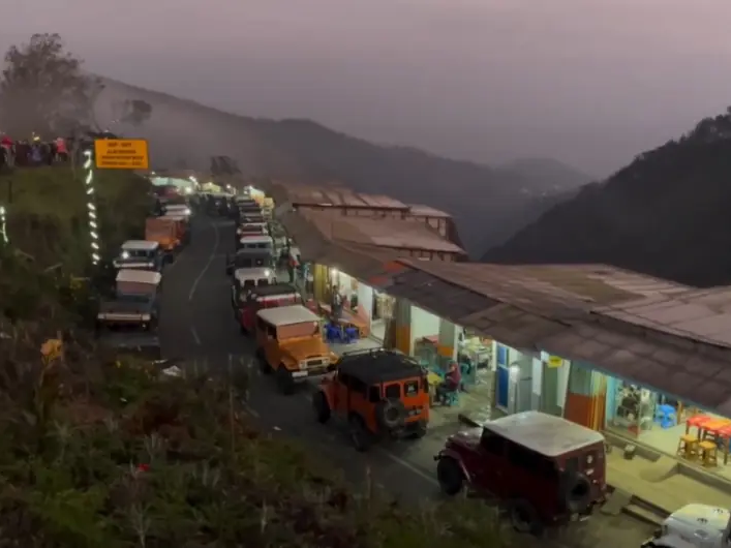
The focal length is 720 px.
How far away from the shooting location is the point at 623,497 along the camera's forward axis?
51.3ft

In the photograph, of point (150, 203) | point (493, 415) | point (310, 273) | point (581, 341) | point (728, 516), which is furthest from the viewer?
point (150, 203)

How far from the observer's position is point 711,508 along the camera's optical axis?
13.7m

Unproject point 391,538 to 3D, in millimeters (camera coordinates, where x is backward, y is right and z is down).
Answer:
(-9314, 329, 3400)

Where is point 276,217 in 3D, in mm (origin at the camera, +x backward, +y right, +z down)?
(-52073, -6456, -4083)

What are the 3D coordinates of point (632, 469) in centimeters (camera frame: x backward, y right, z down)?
(-1706, 618, 455)

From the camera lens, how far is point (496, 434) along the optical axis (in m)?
14.6

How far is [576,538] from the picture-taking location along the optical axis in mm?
14295

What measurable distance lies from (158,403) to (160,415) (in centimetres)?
61

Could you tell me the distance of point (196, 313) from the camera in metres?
31.9

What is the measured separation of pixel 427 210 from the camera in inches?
2109

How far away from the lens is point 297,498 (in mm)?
9913

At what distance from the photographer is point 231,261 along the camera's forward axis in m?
40.4

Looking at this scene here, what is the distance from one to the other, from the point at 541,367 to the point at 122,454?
11.7 metres

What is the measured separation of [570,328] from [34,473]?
12747 millimetres

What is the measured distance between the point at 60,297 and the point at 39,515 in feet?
54.5

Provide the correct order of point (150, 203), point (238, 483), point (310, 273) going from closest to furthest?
point (238, 483), point (310, 273), point (150, 203)

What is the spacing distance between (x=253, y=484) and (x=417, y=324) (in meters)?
15.4

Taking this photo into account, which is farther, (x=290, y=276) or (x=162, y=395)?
(x=290, y=276)

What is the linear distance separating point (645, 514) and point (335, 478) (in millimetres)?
7013

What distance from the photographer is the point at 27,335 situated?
50.0 feet

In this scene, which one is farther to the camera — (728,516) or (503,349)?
(503,349)

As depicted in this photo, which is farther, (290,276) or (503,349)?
(290,276)
